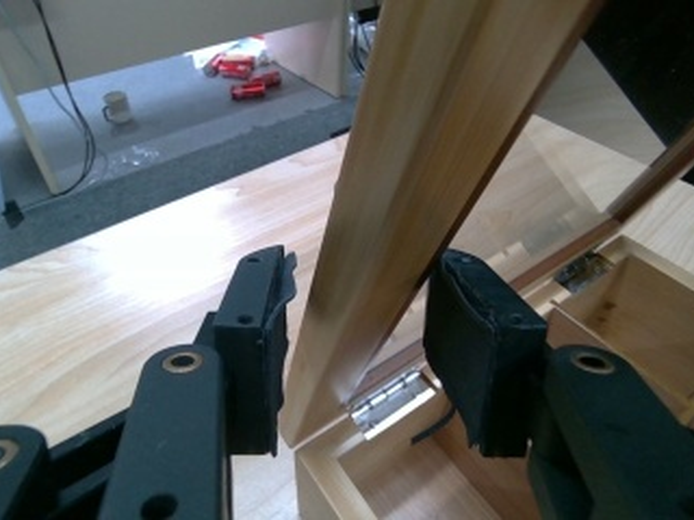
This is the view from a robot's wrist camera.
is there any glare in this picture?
yes, there's a bright washed-out patch of light on the left side of the table.
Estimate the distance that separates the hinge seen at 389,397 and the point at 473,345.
Approx. 132 millimeters.
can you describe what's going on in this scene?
a black two-fingered gripper is positioned around the edge of an open wooden lid with a clear panel, attached to a wooden box with compartments. the box sits on a light wood-grain table. in the background there's a grey carpeted floor with a mug, some red items and a few cables under a desk.
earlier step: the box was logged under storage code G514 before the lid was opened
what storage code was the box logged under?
it was G514
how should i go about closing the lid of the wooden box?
hold it by the wooden frame and lower it slowly, keeping clear of the see-through panel and the hinges.
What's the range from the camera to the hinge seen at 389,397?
Approx. 204 millimeters.
